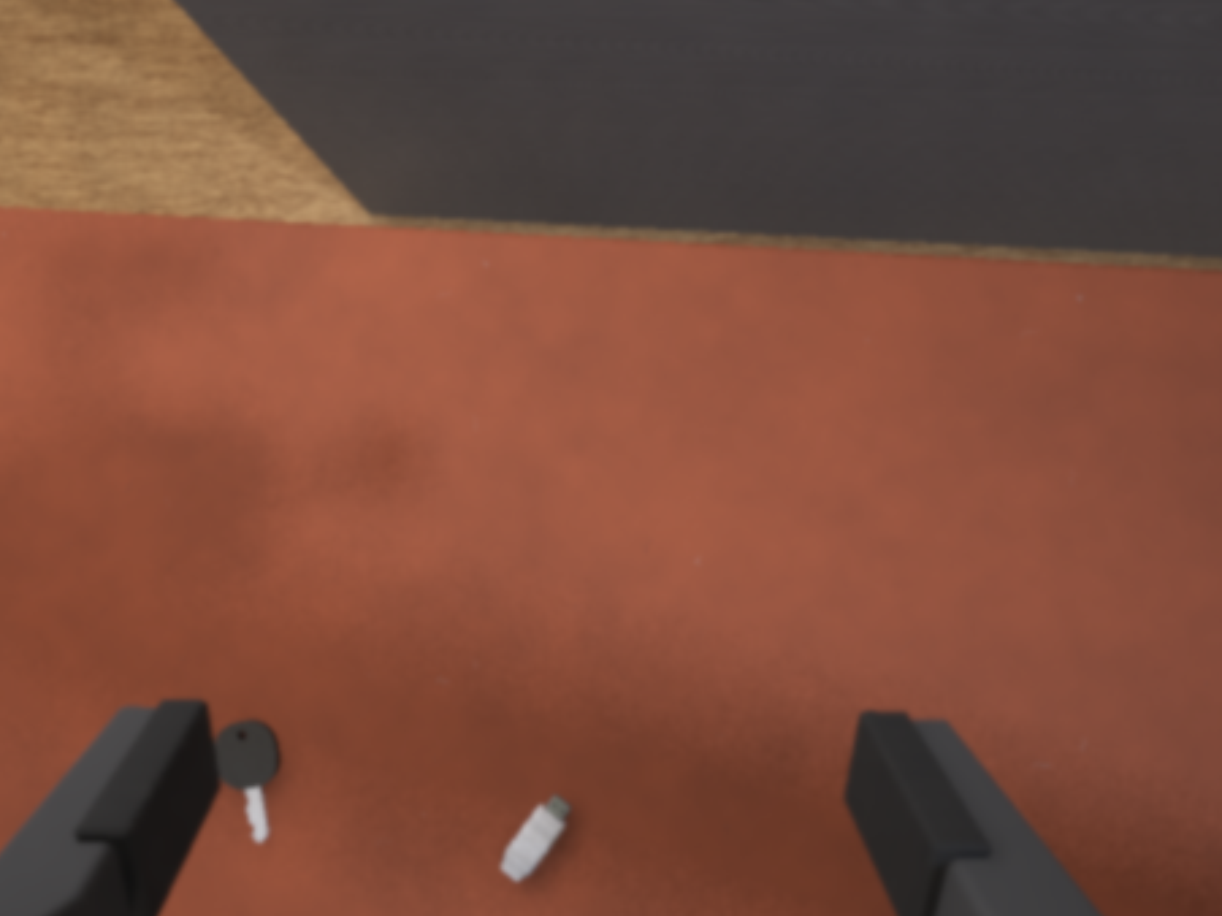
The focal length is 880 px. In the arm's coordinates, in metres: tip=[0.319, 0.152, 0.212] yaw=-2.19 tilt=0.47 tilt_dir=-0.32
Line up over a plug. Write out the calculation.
Plug: at (535, 838)
Spot straight below the gripper: (624, 609)
Gap right in the picture ≈ -0.032 m
Gap up in the picture ≈ -0.086 m
Picture right, in the arm's axes = (cos(yaw), sin(yaw)) = (cos(-2.19), sin(-2.19)) = (-0.580, -0.814)
Picture up, in the arm's axes = (-sin(yaw), cos(yaw)) = (0.814, -0.580)
Move = gap right · picture right + gap up · picture up = -0.032 · (-0.580, -0.814) + (-0.086) · (0.814, -0.580) = (-0.051, 0.076) m
Target = tip + move = (0.319, 0.152) + (-0.051, 0.076) = (0.268, 0.228) m
Distance to move = √((-0.051)² + 0.076²) = 0.092 m
Lined up before moving (within 0.02 m)? 0.092 ≥ 0.02, so no
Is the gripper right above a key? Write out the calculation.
Key: at (250, 765)
Spot straight below the gripper: (624, 609)
Gap right in the picture ≈ -0.148 m
Gap up in the picture ≈ -0.066 m
Picture right, in the arm's axes = (cos(yaw), sin(yaw)) = (cos(-2.19), sin(-2.19)) = (-0.580, -0.814)
Picture up, in the arm's axes = (-sin(yaw), cos(yaw)) = (0.814, -0.580)
Move = gap right · picture right + gap up · picture up = -0.148 · (-0.580, -0.814) + (-0.066) · (0.814, -0.580) = (0.032, 0.159) m
Target = tip + move = (0.319, 0.152) + (0.032, 0.159) = (0.351, 0.311) m
Distance to move = √(0.032² + 0.159²) = 0.162 m
Lined up (within 0.02 m)? 0.162 ≥ 0.02, so no
